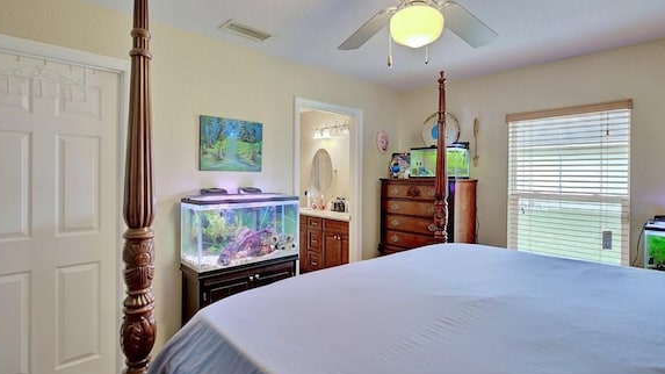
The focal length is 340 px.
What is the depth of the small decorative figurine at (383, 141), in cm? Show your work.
Edges: (382, 130), (382, 153)
Real size: about 27.9 cm
Apparent size = 153 - 130 = 23 px
Depth = focal length * real size / apparent size = 340 * 27.9 / 23 = 412.4 cm
